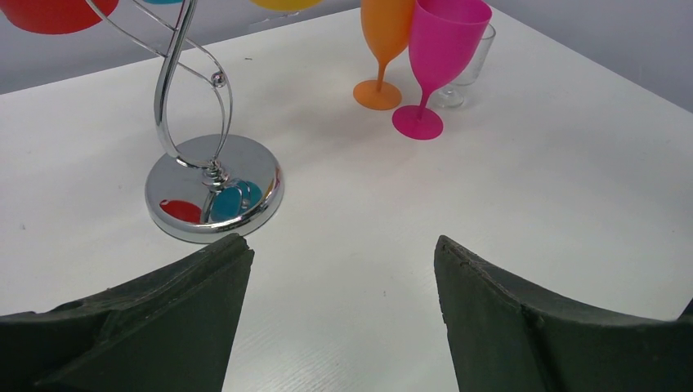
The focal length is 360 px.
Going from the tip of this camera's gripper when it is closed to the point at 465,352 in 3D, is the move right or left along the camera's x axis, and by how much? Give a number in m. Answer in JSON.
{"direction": "right", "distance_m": 0.039}

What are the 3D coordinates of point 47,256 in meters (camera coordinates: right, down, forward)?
(-0.294, 0.054, 0.339)

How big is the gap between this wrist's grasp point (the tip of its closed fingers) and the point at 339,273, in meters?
0.215

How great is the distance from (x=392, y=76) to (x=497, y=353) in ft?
1.829

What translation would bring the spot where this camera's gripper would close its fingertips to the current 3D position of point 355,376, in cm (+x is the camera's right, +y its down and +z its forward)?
(0.9, 13.3, 15.0)

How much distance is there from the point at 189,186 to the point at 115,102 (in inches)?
8.42

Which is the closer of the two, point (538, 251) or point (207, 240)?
point (207, 240)

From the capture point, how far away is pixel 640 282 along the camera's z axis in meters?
0.383

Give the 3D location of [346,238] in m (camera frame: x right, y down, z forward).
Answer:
(-0.006, 0.040, 0.383)

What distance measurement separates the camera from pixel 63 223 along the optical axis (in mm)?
362

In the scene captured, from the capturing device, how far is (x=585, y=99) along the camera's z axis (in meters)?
0.593

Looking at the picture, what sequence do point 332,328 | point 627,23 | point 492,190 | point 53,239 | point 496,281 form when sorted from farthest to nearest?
point 627,23
point 492,190
point 53,239
point 332,328
point 496,281

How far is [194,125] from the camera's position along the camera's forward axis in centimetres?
46.8

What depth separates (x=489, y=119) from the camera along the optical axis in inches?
21.10

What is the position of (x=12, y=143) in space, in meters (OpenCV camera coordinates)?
(-0.406, -0.069, 0.421)

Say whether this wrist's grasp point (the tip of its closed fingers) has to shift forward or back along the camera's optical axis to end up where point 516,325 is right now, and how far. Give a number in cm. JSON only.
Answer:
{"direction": "back", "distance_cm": 7.8}

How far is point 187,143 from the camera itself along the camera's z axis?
1.362 ft

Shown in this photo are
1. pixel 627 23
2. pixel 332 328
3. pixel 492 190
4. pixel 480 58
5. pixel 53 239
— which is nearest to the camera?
pixel 332 328

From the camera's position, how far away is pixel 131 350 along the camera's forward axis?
7.1 cm

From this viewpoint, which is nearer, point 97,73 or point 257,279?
point 257,279

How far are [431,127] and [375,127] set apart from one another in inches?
3.16

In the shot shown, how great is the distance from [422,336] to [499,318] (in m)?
0.266

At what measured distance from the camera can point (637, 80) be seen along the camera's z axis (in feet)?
2.175

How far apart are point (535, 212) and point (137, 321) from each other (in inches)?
17.63

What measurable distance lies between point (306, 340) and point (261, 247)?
10.6 cm

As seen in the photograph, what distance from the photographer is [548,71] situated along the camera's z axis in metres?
0.638

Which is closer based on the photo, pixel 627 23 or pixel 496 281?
pixel 496 281
